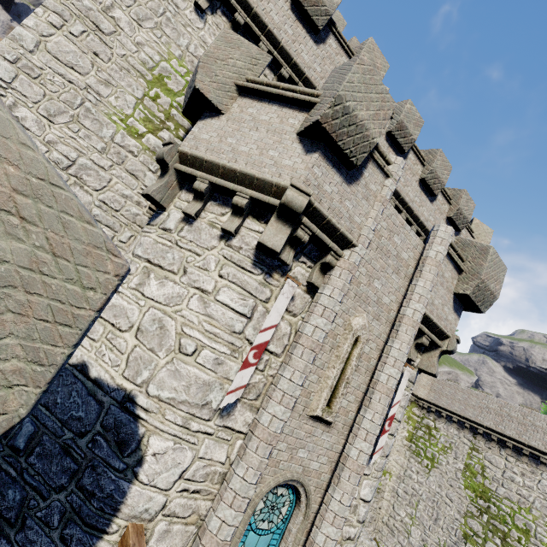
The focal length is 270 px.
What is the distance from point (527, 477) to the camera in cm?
2027

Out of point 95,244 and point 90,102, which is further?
point 90,102

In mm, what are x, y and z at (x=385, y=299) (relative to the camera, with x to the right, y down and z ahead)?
(3137, 733, 7691)

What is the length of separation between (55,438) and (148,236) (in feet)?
14.0

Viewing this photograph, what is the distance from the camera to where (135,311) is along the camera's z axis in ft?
18.6

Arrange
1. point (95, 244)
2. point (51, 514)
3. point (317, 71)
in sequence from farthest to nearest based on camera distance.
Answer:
point (317, 71) > point (51, 514) > point (95, 244)

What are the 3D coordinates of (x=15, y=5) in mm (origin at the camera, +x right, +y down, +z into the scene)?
(-68191, -70905, 72375)

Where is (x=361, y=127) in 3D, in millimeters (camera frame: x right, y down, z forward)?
(1840, -3030, 5688)

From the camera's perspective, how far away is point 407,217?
43.2ft

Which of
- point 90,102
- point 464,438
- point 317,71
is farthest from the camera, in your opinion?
point 464,438

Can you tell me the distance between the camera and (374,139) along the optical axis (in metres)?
5.86

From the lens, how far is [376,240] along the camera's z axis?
7422 millimetres

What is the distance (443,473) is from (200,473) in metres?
28.3

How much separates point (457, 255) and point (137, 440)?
9914 millimetres

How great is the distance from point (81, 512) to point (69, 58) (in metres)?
9.61

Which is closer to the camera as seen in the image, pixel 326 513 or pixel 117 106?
pixel 326 513

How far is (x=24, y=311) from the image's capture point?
69.1 inches

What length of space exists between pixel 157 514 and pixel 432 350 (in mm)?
8281

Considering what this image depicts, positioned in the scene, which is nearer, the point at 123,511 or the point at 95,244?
the point at 95,244

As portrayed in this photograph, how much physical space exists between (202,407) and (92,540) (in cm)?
252

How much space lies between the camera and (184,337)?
531 centimetres

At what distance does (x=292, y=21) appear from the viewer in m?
9.41

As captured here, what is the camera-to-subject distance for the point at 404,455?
87.8 feet
